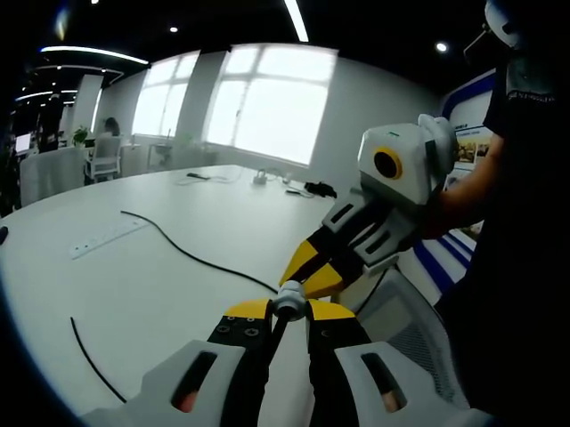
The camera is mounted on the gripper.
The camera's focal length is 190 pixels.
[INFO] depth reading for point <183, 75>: 2.51 m
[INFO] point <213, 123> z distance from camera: 2.67 m
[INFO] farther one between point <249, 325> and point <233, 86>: Point <233, 86>
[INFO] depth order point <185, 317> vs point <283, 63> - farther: Point <283, 63>
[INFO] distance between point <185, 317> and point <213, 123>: 3.12 m
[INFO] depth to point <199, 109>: 2.58 m
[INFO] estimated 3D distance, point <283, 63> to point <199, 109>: 1.57 m
